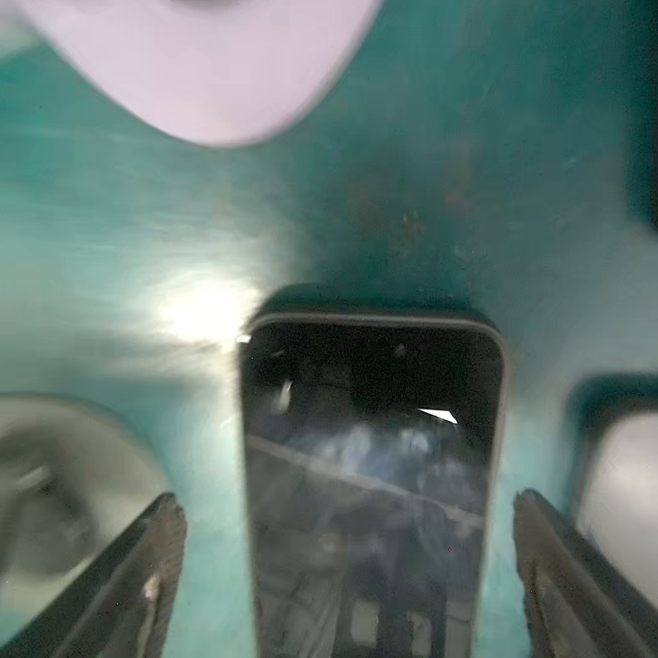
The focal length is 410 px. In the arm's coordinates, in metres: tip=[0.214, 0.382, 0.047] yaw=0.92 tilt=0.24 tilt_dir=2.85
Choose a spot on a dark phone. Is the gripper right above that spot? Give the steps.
Dark phone: pixel (370, 466)
Spot straight below the gripper: (347, 435)
Gap right in the picture ≈ 0.007 m
Gap up in the picture ≈ -0.010 m
Picture right, in the arm's axes = (cos(yaw), sin(yaw)) = (cos(0.92), sin(0.92)) = (0.606, 0.796)
Picture up, in the arm's axes = (-sin(yaw), cos(yaw)) = (-0.796, 0.606)
Move = gap right × picture right + gap up × picture up = 0.007 × (0.606, 0.796) + (-0.010) × (-0.796, 0.606) = (0.012, 0.000) m
Target = tip + move = (0.214, 0.382) + (0.012, 0.000) = (0.226, 0.382) m
Distance to move = √(0.012² + 0.000²) = 0.012 m
Lined up (within 0.02 m)? 0.012 < 0.02, so yes
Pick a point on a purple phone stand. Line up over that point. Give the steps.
Purple phone stand: pixel (211, 73)
Spot straight below the gripper: (347, 435)
Gap right in the picture ≈ -0.034 m
Gap up in the picture ≈ 0.095 m
Picture right, in the arm's axes = (cos(yaw), sin(yaw)) = (cos(0.92), sin(0.92)) = (0.606, 0.796)
Picture up, in the arm's axes = (-sin(yaw), cos(yaw)) = (-0.796, 0.606)
Move = gap right × picture right + gap up × picture up = -0.034 × (0.606, 0.796) + 0.095 × (-0.796, 0.606) = (-0.096, 0.031) m
Target = tip + move = (0.214, 0.382) + (-0.096, 0.031) = (0.118, 0.413) m
Distance to move = √((-0.096)² + 0.031²) = 0.101 m
Lined up to begin with (within 0.02 m)? 0.101 ≥ 0.02, so no
